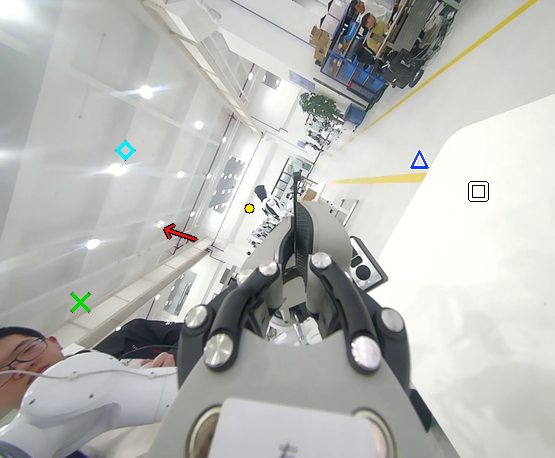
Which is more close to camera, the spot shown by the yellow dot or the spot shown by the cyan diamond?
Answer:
spot shown by the cyan diamond
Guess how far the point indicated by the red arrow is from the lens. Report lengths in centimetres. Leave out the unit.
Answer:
571
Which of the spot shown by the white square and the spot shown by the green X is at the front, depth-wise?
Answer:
spot shown by the white square
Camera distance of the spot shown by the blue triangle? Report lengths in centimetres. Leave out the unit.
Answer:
194
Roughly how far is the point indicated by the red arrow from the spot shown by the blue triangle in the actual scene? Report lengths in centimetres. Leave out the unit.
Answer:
640
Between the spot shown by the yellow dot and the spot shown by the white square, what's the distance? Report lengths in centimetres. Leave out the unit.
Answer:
693
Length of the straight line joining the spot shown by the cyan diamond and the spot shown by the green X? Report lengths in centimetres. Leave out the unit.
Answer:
339
